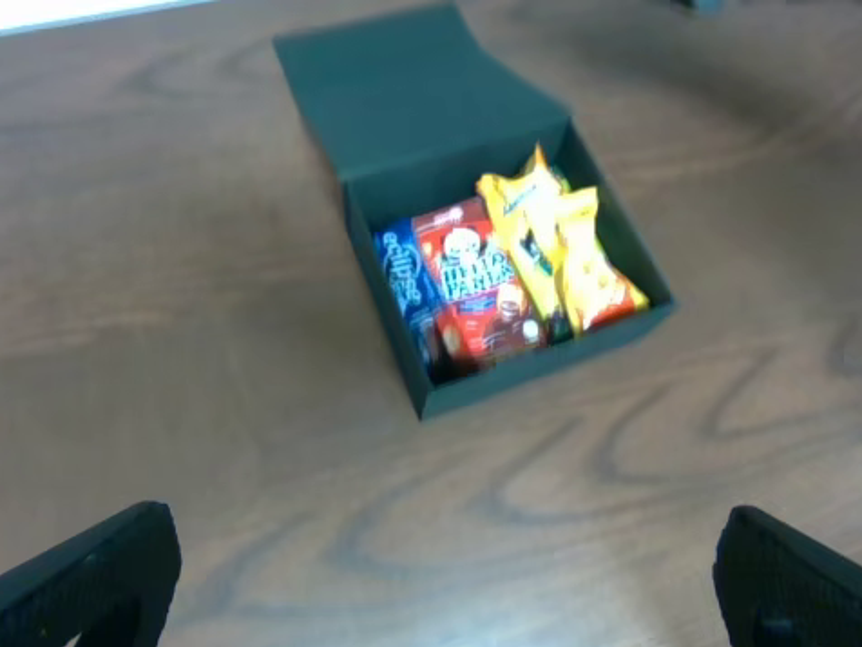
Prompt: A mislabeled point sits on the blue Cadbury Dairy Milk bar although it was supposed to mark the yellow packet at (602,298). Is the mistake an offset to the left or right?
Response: left

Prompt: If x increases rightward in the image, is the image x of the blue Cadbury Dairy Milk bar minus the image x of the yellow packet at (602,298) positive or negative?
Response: negative

